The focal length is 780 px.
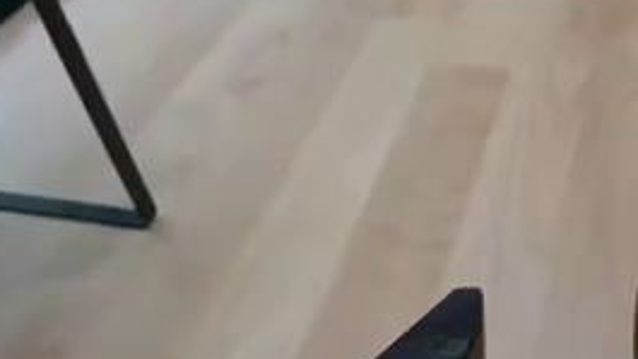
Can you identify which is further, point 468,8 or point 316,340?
point 468,8

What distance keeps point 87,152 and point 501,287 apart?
0.781ft

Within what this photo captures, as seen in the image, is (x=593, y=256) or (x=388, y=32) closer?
(x=593, y=256)

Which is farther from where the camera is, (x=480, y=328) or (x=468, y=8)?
(x=468, y=8)

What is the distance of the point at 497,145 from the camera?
38.7cm

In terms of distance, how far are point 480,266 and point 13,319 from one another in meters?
0.20

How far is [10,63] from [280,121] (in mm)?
194

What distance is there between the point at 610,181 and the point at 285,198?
156 mm

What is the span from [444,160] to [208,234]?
4.60 inches

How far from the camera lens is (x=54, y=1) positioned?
12.59 inches

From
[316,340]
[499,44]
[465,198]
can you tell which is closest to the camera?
[316,340]

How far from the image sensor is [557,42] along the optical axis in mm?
446

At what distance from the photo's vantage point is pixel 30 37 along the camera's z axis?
55.2 centimetres

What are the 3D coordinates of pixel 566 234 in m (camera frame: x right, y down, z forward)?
(0.109, 0.024, 0.332)

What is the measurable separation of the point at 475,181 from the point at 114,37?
275 mm

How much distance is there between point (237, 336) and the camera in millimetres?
330

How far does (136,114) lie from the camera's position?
46.4 cm

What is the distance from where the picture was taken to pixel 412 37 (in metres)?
0.47

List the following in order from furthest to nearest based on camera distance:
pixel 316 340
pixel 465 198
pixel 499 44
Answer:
pixel 499 44 → pixel 465 198 → pixel 316 340

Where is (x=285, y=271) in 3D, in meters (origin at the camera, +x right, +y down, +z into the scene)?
(-0.013, 0.040, 0.351)

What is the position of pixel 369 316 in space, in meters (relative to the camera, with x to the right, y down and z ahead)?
(0.022, 0.056, 0.322)

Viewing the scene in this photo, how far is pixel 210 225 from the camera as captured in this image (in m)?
0.38

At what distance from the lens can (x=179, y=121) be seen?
451mm
